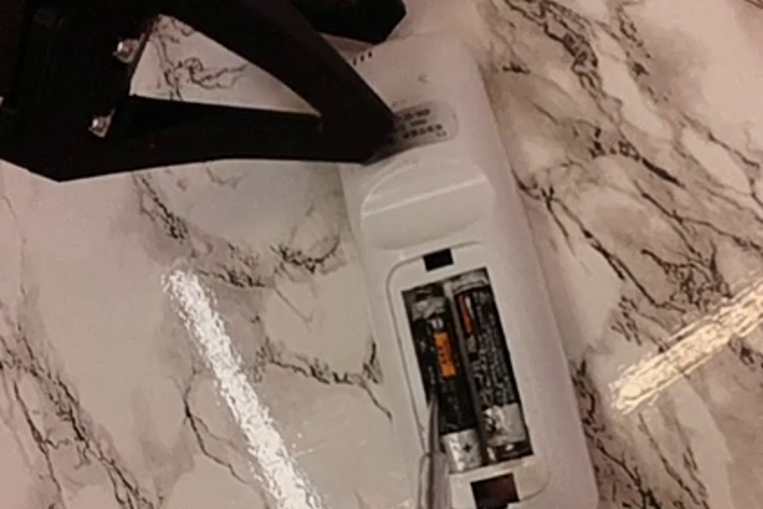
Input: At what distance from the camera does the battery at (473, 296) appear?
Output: Depth: 0.145 m.
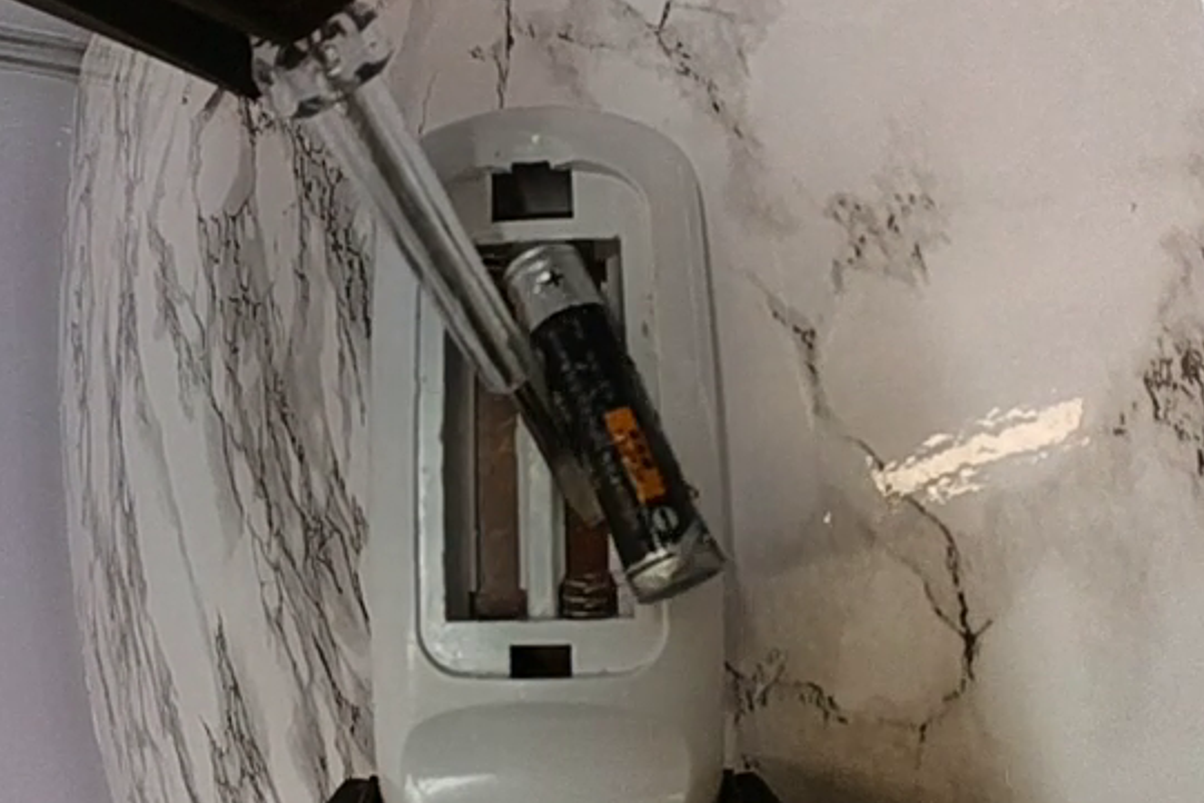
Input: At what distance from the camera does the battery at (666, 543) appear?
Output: Depth: 0.081 m.
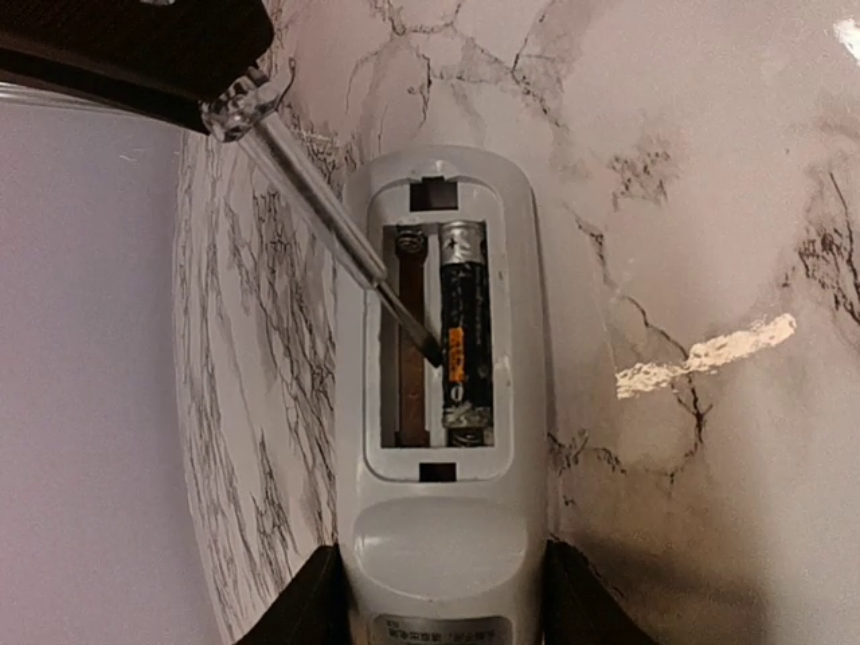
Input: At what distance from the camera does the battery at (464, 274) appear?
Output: Depth: 0.089 m.
